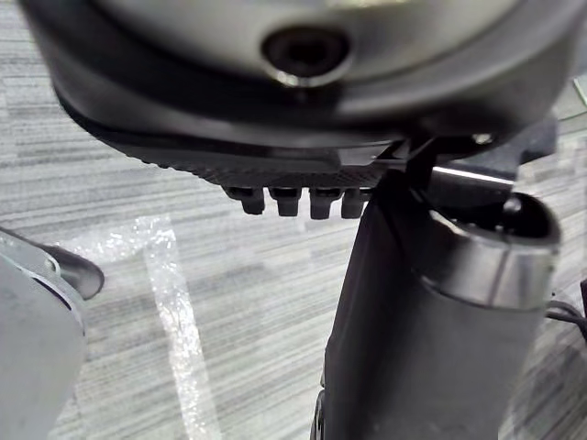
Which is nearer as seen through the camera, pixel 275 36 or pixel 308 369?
pixel 275 36

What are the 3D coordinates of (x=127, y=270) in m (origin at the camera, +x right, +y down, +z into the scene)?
(-0.335, 0.067, 0.516)

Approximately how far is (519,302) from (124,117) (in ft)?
0.266

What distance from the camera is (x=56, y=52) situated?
1.88 inches

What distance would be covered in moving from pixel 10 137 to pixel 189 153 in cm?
62.9

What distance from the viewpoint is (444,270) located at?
0.045 meters

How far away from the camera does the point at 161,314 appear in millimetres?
540

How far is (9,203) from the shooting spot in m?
0.452

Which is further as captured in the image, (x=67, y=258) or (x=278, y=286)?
(x=278, y=286)

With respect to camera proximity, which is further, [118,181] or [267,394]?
[267,394]

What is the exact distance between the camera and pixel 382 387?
0.180 feet

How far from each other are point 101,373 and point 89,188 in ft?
1.111

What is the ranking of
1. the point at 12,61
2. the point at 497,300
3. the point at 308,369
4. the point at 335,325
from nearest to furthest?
the point at 497,300, the point at 335,325, the point at 12,61, the point at 308,369

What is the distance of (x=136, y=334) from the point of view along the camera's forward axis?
52.2 cm

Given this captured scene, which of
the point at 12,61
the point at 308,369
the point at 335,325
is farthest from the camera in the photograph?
the point at 308,369

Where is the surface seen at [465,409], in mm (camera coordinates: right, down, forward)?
(32, 35, 55)

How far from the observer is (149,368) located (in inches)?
20.96

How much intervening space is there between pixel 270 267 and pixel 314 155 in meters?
0.579

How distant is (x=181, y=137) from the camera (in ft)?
0.197

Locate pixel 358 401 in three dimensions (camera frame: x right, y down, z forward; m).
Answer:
(0.012, 0.036, 0.060)

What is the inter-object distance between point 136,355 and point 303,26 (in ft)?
2.080

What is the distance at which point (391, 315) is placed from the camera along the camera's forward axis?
0.052 m

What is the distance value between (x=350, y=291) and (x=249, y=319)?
58.9 centimetres
